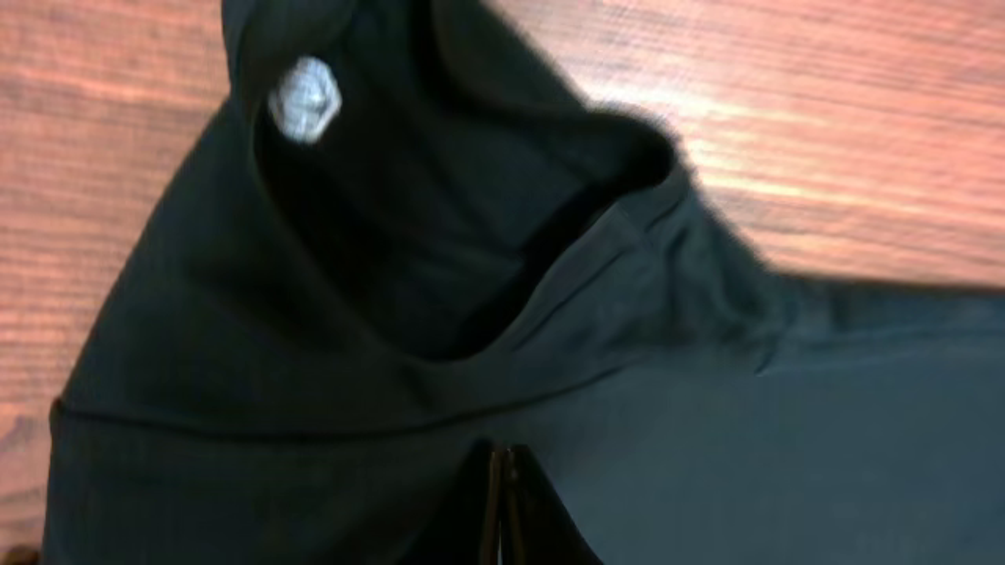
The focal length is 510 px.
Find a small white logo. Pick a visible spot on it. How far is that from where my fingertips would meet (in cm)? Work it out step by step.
Where the fingertips would meet: at (500, 464), depth ≈ 9.5 cm
Small white logo: at (305, 99), depth ≈ 12.7 cm
Ahead = object depth - fingertip depth = 12.7 - 9.5 = 3.2 cm
Right of the fingertips ≈ -4.9 cm
Down from the fingertips ≈ -8.0 cm
Total distance = √(ahead² + right² + down²) = √(3.2² + (-4.9)² + (-8.0)²) = 9.9 cm
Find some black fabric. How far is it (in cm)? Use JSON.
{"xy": [751, 408], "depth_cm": 15.7}
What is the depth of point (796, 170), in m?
0.14
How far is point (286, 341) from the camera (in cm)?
14.1
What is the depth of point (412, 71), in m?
0.13
